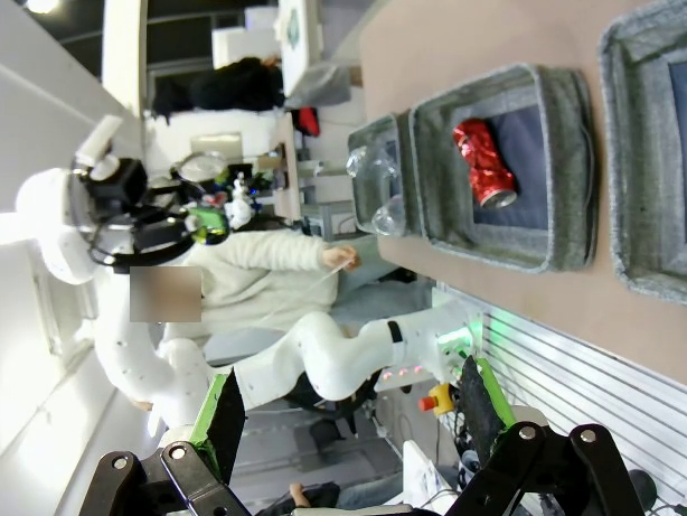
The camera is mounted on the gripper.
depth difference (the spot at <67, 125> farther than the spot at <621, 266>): 2490mm.
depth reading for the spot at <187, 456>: 95mm.
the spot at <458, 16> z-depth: 553mm.
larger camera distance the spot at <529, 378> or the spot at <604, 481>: The spot at <529, 378>.
